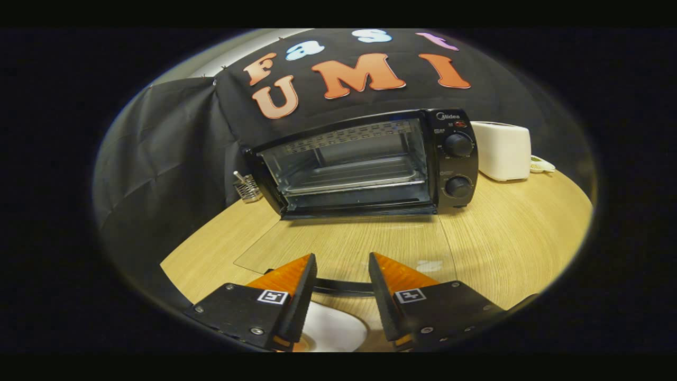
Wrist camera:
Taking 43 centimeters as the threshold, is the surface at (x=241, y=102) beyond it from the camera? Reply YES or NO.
YES
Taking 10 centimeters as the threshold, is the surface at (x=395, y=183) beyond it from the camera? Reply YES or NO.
YES
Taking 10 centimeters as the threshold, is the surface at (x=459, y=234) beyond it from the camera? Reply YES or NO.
YES
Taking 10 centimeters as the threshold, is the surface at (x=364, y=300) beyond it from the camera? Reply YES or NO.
YES
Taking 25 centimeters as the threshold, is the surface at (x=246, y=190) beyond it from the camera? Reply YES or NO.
YES
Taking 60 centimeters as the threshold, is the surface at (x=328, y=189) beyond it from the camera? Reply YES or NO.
NO
